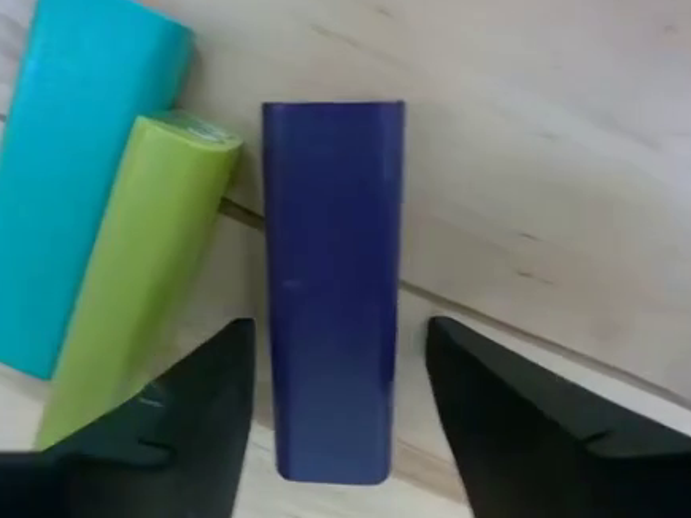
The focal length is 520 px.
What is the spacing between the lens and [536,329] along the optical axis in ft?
0.36

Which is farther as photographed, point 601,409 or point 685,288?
point 685,288

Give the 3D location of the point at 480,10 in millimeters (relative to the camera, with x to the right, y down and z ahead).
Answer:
(24, -44, 93)

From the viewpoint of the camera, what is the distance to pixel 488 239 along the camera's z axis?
0.10 metres

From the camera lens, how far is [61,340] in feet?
0.32

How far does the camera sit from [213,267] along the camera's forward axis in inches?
4.25

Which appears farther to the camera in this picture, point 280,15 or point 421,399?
point 421,399

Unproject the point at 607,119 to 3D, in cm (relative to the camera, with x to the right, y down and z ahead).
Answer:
(4.8, -2.6, 9.8)

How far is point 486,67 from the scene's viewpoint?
9.6cm

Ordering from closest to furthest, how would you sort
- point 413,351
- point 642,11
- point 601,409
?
point 601,409 < point 642,11 < point 413,351

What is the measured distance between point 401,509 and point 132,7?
0.397 ft

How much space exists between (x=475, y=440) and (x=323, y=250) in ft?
0.14

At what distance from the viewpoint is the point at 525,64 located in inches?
3.75

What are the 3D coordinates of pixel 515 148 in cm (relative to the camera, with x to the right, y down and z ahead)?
(3.2, -2.1, 10.0)

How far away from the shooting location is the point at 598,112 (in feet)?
0.32

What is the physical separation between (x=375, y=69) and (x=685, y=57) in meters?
0.05

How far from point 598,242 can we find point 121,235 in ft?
0.29

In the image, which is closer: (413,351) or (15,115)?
(15,115)

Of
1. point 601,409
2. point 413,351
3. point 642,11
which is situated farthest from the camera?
point 413,351

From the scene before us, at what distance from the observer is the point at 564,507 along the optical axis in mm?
67

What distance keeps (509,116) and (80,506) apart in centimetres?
9.1

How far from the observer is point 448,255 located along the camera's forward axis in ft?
0.35

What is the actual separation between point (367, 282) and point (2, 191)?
6.8 centimetres
